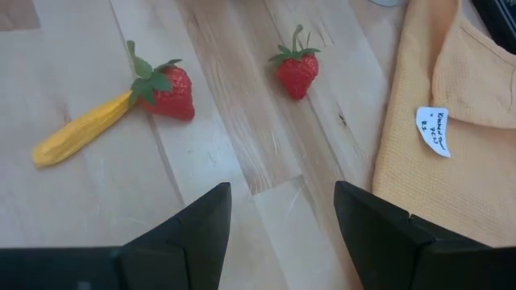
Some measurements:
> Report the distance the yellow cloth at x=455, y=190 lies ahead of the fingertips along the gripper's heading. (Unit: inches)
4.5
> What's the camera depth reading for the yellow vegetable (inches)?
5.8
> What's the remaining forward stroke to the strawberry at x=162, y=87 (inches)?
2.1
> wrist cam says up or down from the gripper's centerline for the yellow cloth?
down
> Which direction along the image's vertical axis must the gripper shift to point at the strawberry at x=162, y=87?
up
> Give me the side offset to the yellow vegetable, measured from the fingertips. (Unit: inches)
left 4.3
